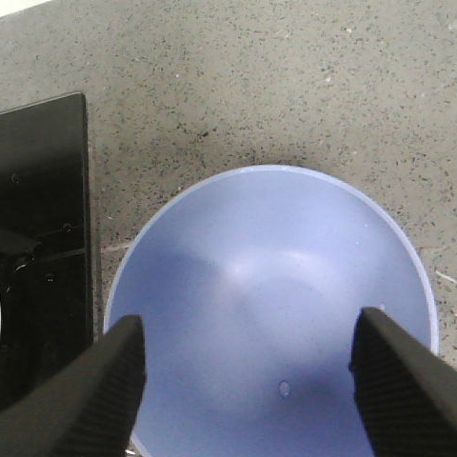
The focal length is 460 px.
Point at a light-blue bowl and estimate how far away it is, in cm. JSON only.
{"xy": [249, 278], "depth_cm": 28.2}
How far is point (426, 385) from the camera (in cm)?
7.9
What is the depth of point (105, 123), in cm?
35.8
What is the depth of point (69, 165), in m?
0.343
